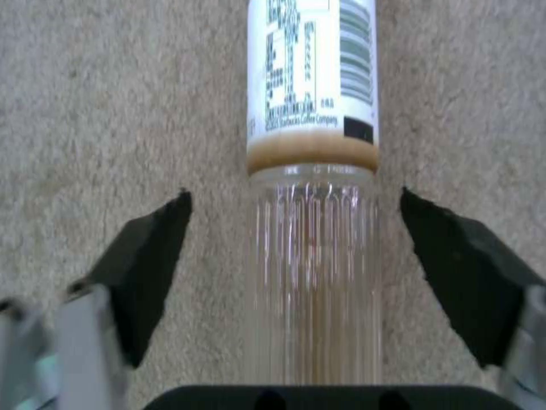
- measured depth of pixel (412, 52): 12.9 centimeters
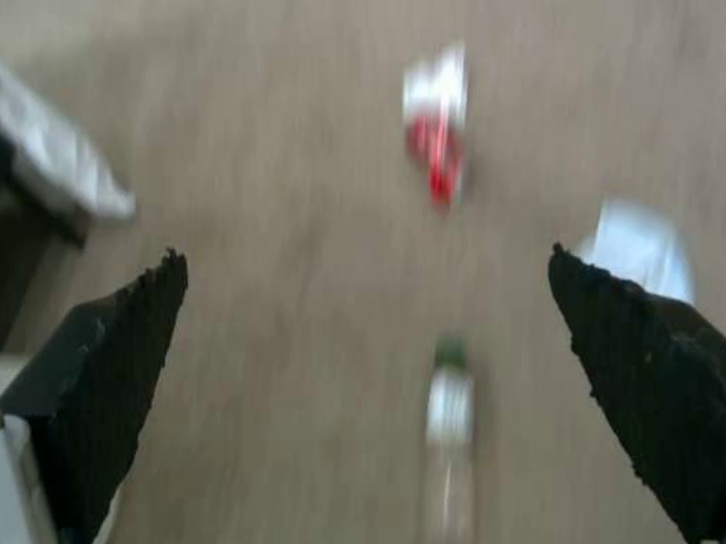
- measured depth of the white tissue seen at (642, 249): 55.0 centimeters
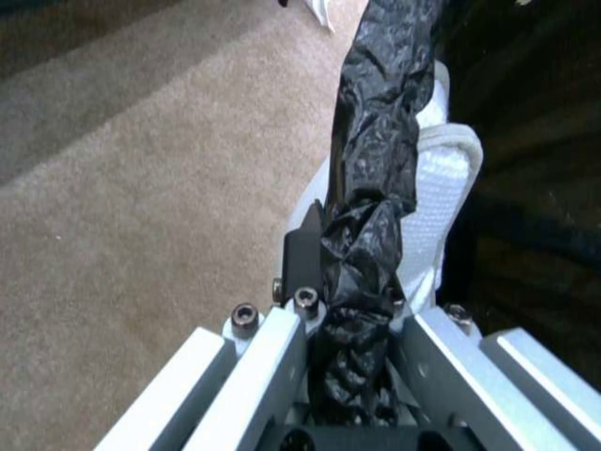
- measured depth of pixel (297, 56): 75.8 centimeters
